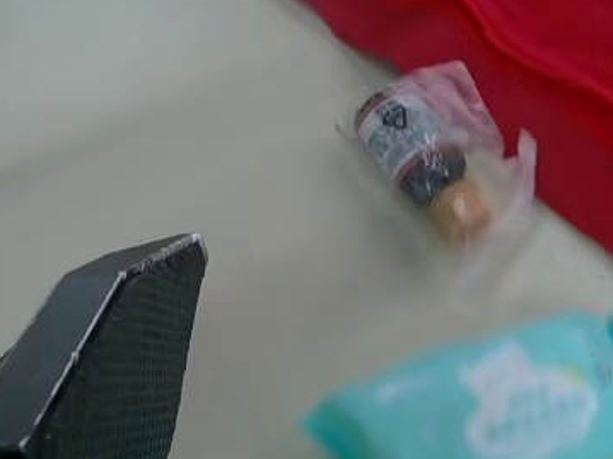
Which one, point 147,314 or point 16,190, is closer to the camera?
point 147,314

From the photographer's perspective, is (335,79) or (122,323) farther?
(335,79)

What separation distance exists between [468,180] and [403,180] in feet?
0.078

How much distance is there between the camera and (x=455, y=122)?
0.251 metres

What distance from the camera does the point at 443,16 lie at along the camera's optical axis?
290 millimetres

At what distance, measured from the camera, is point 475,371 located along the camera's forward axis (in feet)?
0.609

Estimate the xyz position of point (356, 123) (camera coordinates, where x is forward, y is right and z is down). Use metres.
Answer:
(0.259, 0.020, -0.042)

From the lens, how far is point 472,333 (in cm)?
21.7

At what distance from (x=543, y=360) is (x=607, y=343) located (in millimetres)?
30

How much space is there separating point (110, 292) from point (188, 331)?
0.023 meters

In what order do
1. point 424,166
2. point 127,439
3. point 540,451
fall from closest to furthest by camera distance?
point 127,439, point 540,451, point 424,166

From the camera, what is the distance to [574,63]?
0.276 m

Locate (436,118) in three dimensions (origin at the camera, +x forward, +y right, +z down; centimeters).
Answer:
(25.0, 4.9, -4.3)

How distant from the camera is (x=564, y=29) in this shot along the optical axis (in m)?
0.290

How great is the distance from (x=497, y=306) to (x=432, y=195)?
46 millimetres

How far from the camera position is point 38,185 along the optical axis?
245 millimetres

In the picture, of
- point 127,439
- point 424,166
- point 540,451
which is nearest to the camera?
point 127,439

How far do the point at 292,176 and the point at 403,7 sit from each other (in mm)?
103

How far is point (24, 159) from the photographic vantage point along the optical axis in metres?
0.251

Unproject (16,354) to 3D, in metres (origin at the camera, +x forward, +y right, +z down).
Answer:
(0.067, -0.028, 0.012)

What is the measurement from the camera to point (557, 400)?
0.608ft

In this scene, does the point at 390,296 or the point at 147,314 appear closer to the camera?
the point at 147,314

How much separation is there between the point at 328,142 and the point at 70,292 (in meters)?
0.192
